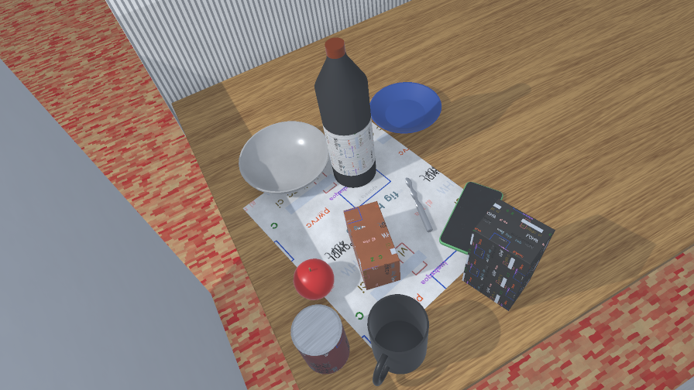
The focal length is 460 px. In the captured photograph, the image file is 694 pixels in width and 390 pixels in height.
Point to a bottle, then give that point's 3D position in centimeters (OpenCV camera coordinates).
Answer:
[346, 116], at (-0.1, -12.9, 75.7)

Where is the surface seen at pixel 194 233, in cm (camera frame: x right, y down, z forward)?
(-67.2, 16.9, 202.9)

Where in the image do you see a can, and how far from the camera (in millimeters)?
(321, 339), 644 millimeters

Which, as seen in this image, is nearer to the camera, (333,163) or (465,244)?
(465,244)

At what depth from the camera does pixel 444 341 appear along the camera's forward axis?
0.731m

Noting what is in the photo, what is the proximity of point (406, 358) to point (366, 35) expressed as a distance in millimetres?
849

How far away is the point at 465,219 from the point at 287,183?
358 millimetres

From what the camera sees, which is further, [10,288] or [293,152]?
[293,152]

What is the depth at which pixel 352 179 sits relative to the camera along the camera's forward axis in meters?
0.897

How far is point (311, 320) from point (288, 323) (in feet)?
0.430

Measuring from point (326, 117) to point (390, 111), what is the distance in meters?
0.290

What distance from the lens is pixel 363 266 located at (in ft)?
2.413

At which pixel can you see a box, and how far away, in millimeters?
[505, 253], 631 millimeters

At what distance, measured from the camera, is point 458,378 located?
69.8 cm

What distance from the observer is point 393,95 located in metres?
1.043

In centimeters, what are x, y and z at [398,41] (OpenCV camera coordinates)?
(13.0, -38.9, 116.7)

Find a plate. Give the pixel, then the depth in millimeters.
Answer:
(405, 107), 1026 millimeters

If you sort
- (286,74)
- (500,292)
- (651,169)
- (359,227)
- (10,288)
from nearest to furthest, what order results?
1. (10,288)
2. (500,292)
3. (359,227)
4. (651,169)
5. (286,74)

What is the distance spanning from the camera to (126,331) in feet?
2.766

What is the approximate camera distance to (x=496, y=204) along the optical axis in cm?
66.5

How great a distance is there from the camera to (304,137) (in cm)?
98.2
